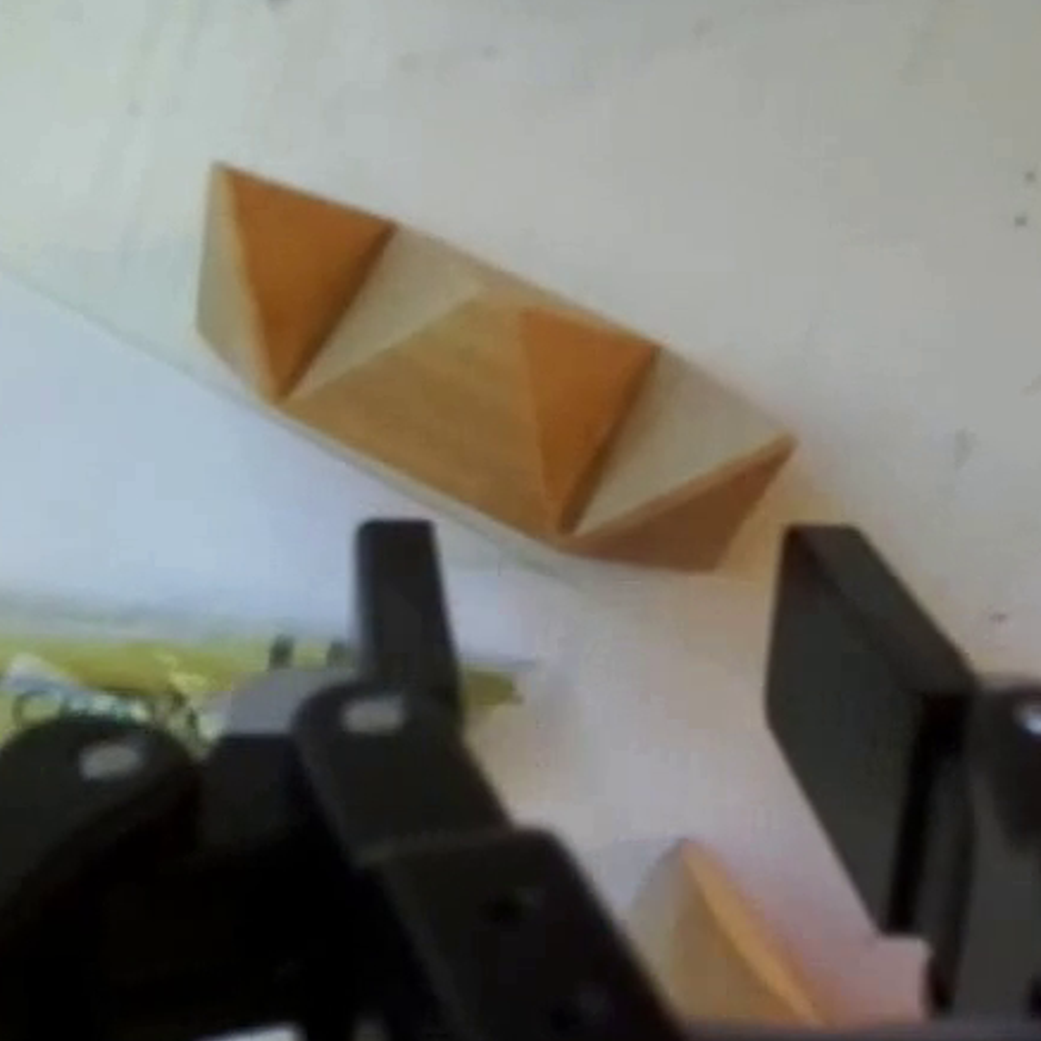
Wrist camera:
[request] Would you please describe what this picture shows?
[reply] A black gripper is held open over a pale surface with a long faceted wooden piece, part of another wooden piece near the bottom, and a yellow-green item with printing at the left.
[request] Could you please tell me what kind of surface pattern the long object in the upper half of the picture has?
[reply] It has angled, triangular facets that form a zigzag of ridges and valleys.
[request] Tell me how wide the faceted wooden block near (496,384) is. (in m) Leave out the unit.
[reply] 0.024
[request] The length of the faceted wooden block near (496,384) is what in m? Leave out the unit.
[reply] 0.062
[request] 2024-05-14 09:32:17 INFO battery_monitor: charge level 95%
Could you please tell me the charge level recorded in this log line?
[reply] 95%
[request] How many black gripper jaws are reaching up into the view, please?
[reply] There are two black gripper jaws.
